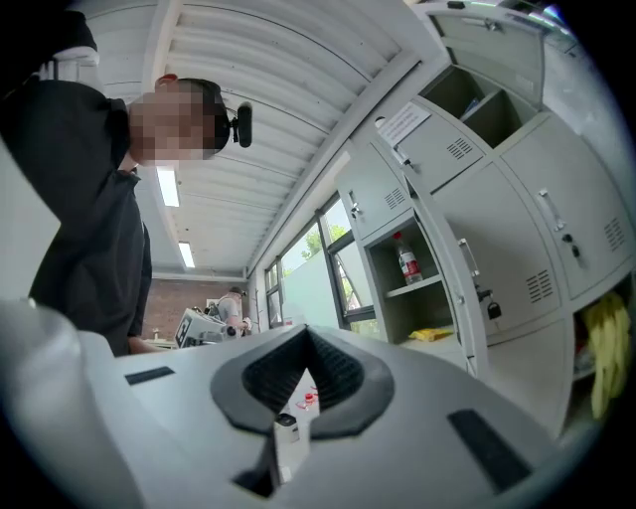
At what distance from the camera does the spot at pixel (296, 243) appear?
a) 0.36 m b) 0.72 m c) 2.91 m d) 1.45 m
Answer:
c
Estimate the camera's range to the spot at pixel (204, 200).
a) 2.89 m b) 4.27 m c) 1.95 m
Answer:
c
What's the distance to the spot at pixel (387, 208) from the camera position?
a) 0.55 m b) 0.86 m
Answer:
a
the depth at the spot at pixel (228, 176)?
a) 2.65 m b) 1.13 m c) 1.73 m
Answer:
c
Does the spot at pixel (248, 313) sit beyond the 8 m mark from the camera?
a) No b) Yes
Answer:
a
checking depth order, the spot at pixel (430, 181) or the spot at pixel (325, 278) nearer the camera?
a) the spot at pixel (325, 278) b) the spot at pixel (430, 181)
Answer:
b
